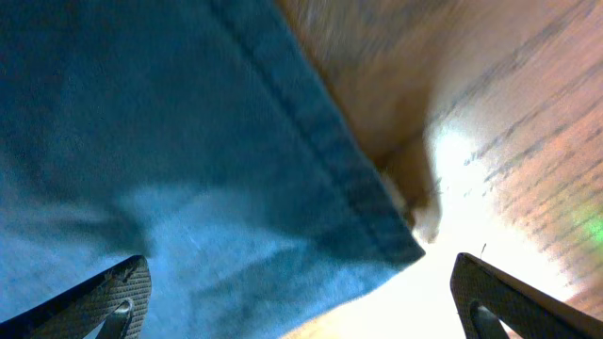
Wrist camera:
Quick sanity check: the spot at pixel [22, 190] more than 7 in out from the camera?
no

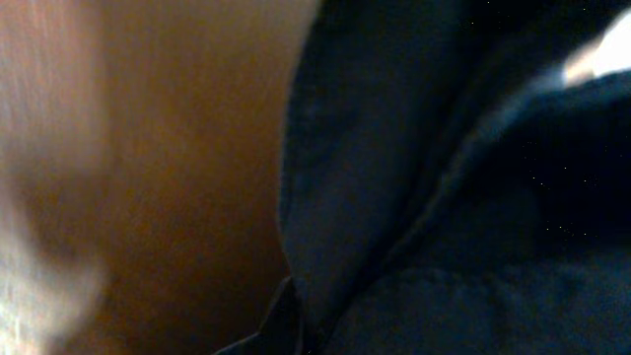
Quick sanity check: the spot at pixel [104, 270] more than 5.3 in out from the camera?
no

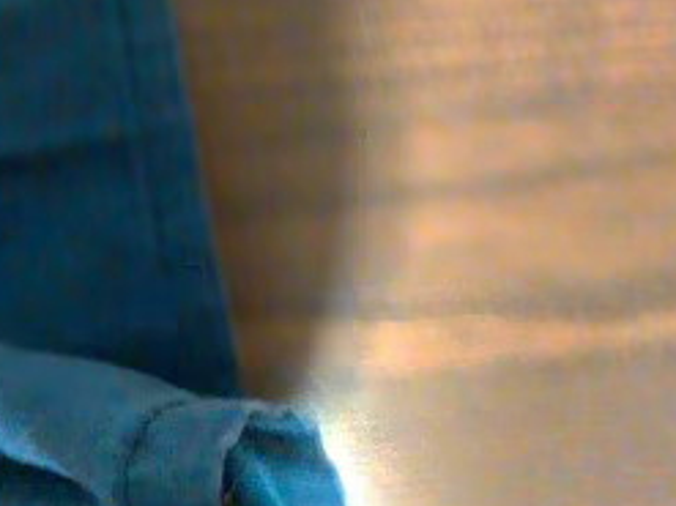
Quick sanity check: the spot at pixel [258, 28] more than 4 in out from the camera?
yes

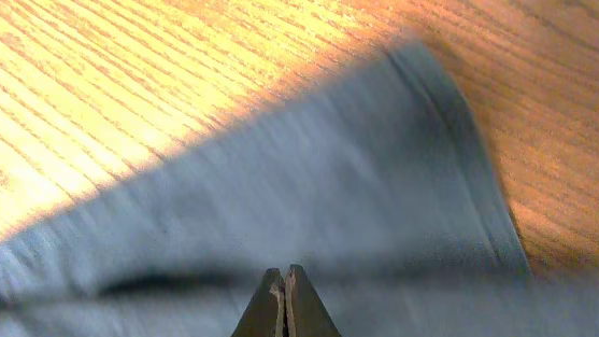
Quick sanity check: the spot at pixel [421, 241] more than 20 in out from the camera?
no

